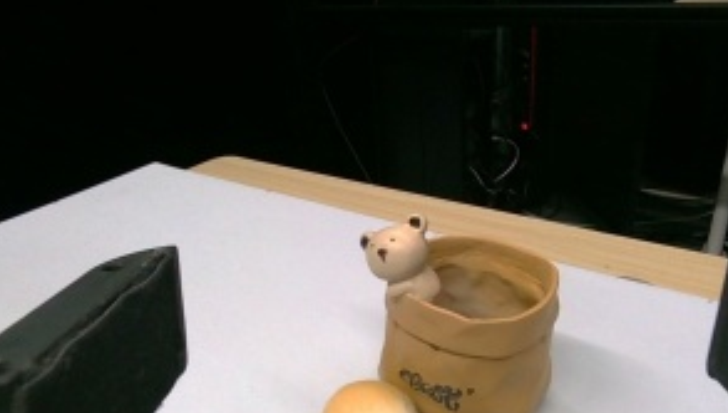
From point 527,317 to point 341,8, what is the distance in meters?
1.192

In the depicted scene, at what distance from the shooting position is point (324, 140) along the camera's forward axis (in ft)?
5.007

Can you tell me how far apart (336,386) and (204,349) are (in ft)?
0.314

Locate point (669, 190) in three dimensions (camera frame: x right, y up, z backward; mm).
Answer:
(1028, 55, -1760)

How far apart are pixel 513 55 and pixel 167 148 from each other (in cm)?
104.7

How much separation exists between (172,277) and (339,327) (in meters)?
0.260

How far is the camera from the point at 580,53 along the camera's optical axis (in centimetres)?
146.0

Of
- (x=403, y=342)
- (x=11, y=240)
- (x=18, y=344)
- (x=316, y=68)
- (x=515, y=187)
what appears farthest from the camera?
(x=515, y=187)

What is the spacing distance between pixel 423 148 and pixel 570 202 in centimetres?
55.7

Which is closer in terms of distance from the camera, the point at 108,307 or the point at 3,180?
the point at 108,307

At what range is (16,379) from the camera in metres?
0.057

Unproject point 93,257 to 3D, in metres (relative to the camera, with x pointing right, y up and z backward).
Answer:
(-0.229, -0.044, -0.468)

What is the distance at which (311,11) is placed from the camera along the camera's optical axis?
53.40 inches

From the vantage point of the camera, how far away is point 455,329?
0.218 m

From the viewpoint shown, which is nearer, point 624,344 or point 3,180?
point 624,344

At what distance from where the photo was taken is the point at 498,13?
104.7 cm

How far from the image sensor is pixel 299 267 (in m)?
0.411

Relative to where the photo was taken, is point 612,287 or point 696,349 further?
point 612,287

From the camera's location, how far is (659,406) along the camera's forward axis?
253mm

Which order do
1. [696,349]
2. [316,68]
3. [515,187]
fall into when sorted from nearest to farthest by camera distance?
[696,349], [316,68], [515,187]

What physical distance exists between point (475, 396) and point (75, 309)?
19.2 centimetres

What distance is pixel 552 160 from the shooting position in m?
1.696

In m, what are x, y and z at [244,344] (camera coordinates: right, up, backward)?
(-0.073, -0.085, -0.335)
